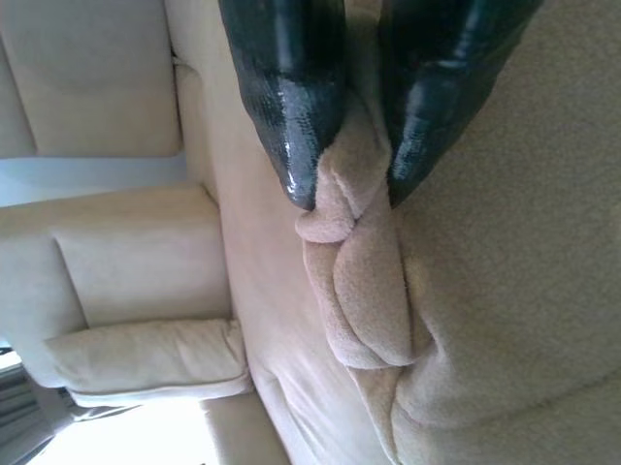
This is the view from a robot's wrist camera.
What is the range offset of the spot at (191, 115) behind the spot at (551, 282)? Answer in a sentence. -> How much farther the spot at (191, 115) is than the spot at (551, 282) from the camera: 823 mm.
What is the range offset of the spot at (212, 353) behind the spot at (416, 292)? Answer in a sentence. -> How much farther the spot at (212, 353) is than the spot at (416, 292) from the camera: 837 mm.
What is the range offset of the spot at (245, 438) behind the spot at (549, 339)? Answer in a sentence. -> How much farther the spot at (245, 438) is than the spot at (549, 339) from the camera: 791 mm.
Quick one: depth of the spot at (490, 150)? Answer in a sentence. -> The spot at (490, 150) is at a depth of 84 mm.
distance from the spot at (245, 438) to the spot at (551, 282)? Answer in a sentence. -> The straight-line distance between the spot at (245, 438) and the spot at (551, 282) is 942 mm.
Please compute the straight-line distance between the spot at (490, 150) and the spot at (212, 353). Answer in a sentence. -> Between the spot at (490, 150) and the spot at (212, 353), the distance is 943 mm.
